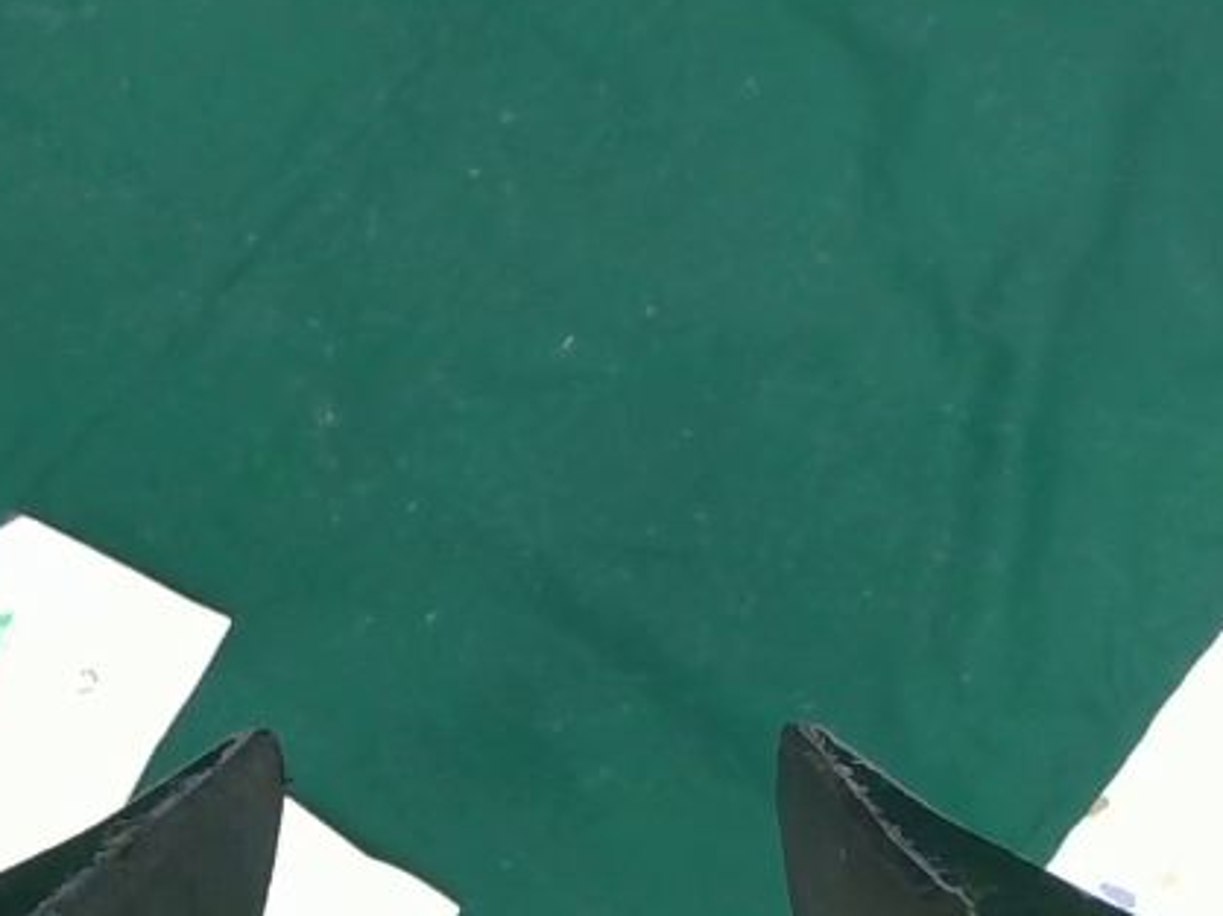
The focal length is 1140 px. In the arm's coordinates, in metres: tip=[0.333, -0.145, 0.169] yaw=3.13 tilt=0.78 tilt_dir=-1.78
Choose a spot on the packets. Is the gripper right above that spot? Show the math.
Packets: pixel (24, 724)
Going straight down, the gripper lands at: (441, 598)
Offset right in the image ≈ -0.102 m
Offset up in the image ≈ -0.028 m
Image right, in the arm's axes = (cos(yaw), sin(yaw)) = (cos(3.13), sin(3.13)) = (-1.000, 0.012)
Image up, in the arm's axes = (-sin(yaw), cos(yaw)) = (-0.012, -1.000)
Move = offset right × image right + offset up × image up = -0.102 × (-1.000, 0.012) + (-0.028) × (-0.012, -1.000) = (0.102, 0.027) m
Goal = tip + move = (0.333, -0.145) + (0.102, 0.027) = (0.435, -0.118) m
Length of the move = √(0.102² + 0.027²) = 0.106 m
Lined up (within 0.02 m)? 0.106 ≥ 0.02, so no
